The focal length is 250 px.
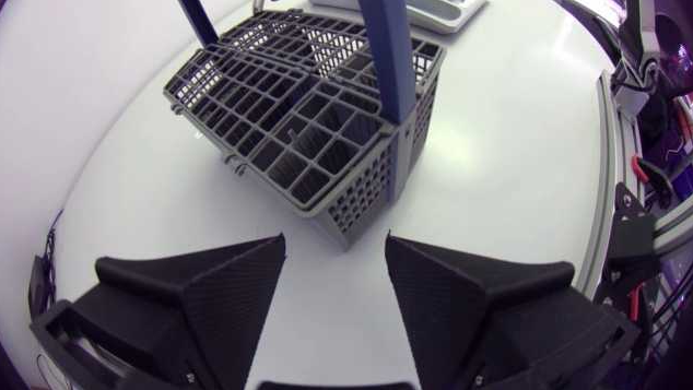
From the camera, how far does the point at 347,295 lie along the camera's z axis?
0.203 metres

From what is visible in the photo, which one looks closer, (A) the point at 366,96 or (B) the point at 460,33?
(A) the point at 366,96

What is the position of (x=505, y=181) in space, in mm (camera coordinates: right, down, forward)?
(165, -11, 218)

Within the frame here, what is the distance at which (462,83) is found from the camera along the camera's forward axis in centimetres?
27.5

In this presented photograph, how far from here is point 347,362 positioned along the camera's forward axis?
17.9 cm

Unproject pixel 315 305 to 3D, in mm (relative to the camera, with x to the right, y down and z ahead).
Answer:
(-26, 98, 203)

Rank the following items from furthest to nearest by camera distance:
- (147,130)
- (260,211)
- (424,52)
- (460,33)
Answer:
(147,130)
(460,33)
(260,211)
(424,52)

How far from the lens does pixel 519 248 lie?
0.628 ft

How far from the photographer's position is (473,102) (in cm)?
26.1

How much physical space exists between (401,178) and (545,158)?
0.196m

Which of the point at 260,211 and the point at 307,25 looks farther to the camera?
the point at 260,211

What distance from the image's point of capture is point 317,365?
0.180m

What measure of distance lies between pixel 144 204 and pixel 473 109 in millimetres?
468

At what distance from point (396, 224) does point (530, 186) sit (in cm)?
15.5

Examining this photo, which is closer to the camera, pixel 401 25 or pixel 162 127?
pixel 401 25

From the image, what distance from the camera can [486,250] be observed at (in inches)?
7.78

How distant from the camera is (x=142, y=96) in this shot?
16.30 inches

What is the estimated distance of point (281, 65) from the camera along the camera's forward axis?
155mm

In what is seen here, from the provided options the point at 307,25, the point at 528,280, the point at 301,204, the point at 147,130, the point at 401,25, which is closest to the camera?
the point at 528,280

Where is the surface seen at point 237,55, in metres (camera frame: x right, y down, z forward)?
(-0.093, -0.119, 0.173)

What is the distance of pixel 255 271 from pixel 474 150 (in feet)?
0.799

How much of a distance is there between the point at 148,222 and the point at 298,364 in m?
0.273

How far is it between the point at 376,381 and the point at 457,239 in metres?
0.146
